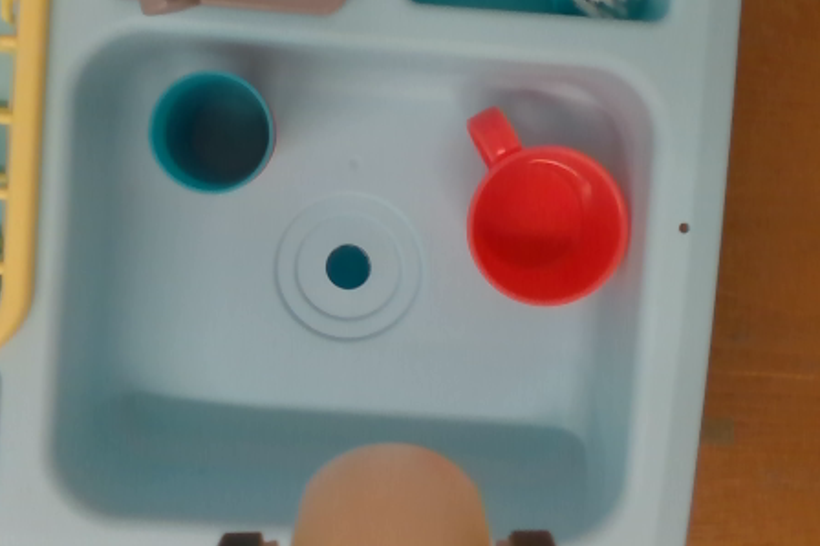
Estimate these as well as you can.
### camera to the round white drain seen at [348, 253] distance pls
45.1 cm

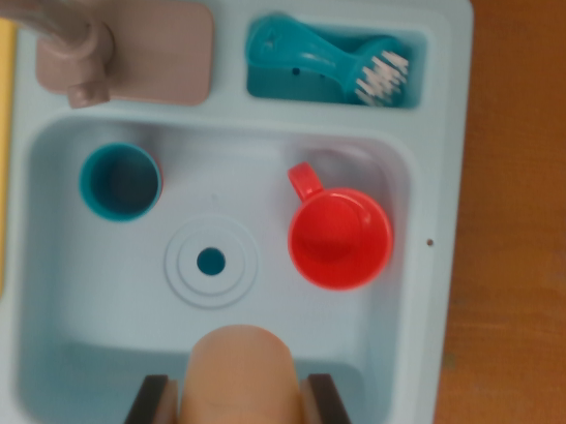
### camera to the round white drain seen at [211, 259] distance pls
39.8 cm

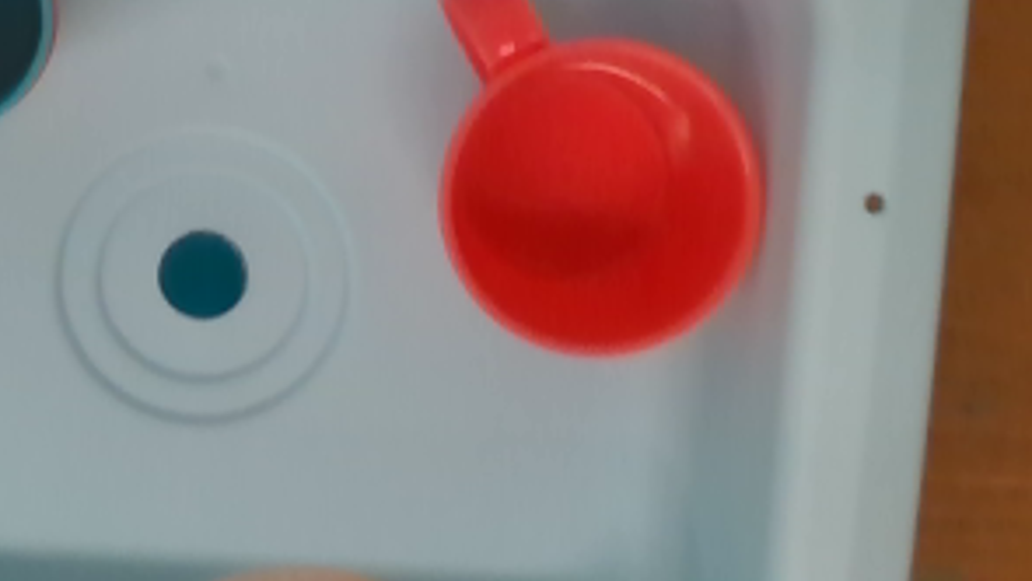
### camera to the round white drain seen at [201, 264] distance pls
43.3 cm

